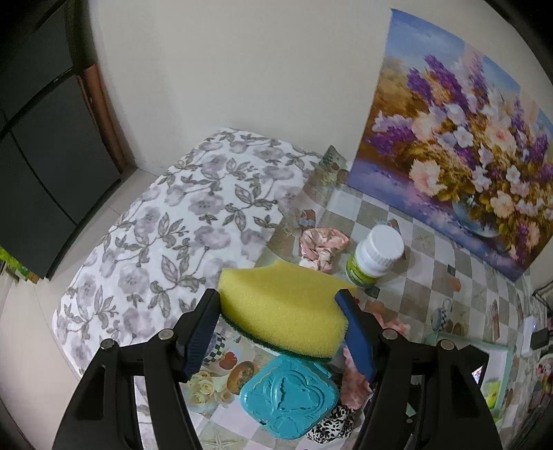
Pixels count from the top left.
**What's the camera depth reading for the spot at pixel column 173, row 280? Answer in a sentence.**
The camera sees the spot at pixel column 173, row 280 at a depth of 30.3 centimetres.

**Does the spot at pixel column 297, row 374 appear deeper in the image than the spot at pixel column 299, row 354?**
Yes

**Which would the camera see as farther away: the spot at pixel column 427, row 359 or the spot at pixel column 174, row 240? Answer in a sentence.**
Of the spot at pixel column 427, row 359 and the spot at pixel column 174, row 240, the more distant from the viewpoint is the spot at pixel column 174, row 240.

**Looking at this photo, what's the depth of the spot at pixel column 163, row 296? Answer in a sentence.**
From the lens, the spot at pixel column 163, row 296 is about 28.8 centimetres away.

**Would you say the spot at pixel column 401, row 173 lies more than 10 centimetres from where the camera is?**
Yes

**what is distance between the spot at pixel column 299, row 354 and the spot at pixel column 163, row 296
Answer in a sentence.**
From the spot at pixel column 299, row 354 to the spot at pixel column 163, row 296 it is 27.0 centimetres.

